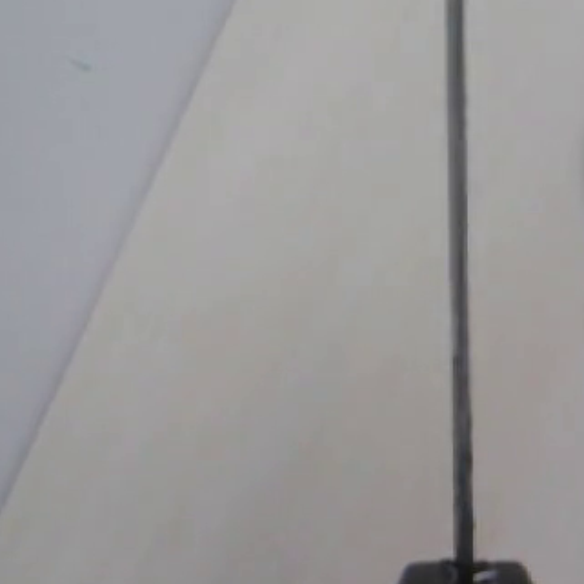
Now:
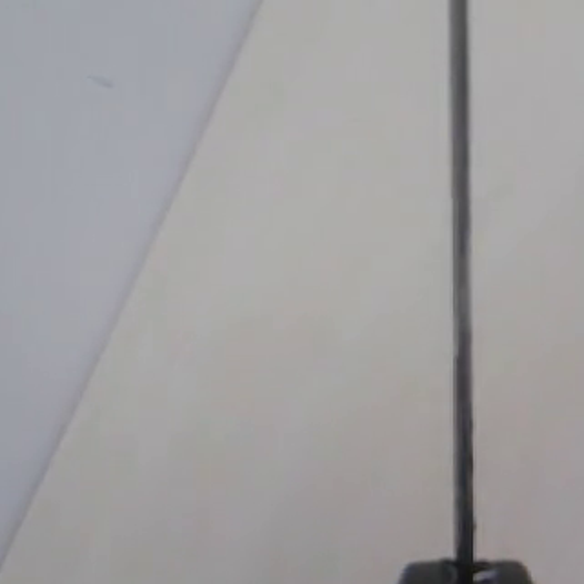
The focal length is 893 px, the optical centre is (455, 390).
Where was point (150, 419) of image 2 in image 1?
[132, 405]
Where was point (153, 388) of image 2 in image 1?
[135, 374]
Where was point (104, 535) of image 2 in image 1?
[87, 522]
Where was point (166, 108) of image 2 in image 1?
[145, 91]
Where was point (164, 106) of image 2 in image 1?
[143, 89]
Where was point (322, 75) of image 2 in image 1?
[303, 58]
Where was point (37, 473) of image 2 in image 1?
[18, 460]
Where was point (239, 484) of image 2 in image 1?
[222, 469]
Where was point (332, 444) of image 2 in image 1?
[315, 428]
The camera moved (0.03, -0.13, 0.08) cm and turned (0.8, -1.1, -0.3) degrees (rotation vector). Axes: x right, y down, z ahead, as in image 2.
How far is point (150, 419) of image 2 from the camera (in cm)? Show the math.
In image 1: (132, 405)
Lens distortion: small
With the camera's turn undone = (132, 405) rotated by (-0.8, 1.1, 0.3) degrees = (151, 416)
Disparity in y = 416 - 419 = -3 px, too small to triangulate
Depth ≈ 34.5 cm
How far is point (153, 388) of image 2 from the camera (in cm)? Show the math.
In image 1: (135, 374)
Lens distortion: small
With the camera's turn undone = (135, 374) rotated by (-0.8, 1.1, 0.3) degrees = (154, 385)
Disparity in y = 385 - 388 = -3 px, too small to triangulate
Depth ≈ 34.9 cm
